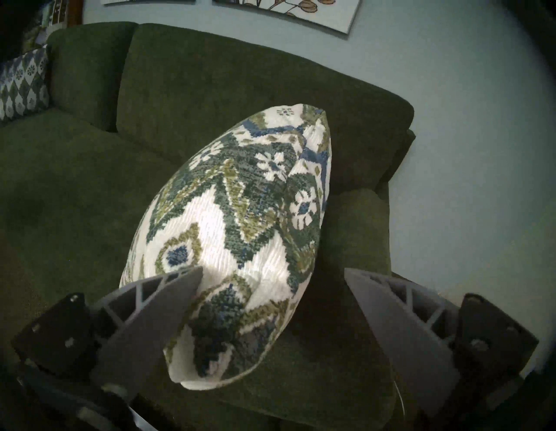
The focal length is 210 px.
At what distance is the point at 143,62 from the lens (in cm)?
62.9

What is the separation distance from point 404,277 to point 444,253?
1.054 feet

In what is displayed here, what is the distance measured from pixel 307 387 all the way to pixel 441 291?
5.008 feet

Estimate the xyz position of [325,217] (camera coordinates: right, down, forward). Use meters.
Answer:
(0.111, 0.007, 0.451)

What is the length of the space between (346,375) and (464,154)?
0.972m

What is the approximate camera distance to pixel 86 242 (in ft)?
1.507

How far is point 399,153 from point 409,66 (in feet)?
1.056

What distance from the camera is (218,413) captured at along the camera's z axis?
32.3cm

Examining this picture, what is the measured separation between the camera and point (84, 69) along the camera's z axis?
67.3 cm

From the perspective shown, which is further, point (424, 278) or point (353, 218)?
point (424, 278)

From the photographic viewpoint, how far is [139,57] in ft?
2.065

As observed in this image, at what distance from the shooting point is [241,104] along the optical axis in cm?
58.4

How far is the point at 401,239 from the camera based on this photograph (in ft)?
3.742

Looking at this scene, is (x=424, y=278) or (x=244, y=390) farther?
(x=424, y=278)

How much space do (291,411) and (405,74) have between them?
0.990 metres

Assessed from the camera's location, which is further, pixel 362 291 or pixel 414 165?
pixel 414 165

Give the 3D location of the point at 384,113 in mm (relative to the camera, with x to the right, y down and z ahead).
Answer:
(287, -263, 515)

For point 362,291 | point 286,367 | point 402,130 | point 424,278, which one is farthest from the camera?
point 424,278

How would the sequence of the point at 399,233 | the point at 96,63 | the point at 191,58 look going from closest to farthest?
the point at 191,58, the point at 96,63, the point at 399,233

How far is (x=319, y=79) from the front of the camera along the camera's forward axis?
527 mm

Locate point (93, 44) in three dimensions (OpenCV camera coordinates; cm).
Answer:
(-74.3, -69.4, 62.5)

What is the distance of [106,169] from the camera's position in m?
0.633

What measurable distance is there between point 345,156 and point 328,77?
21.6cm
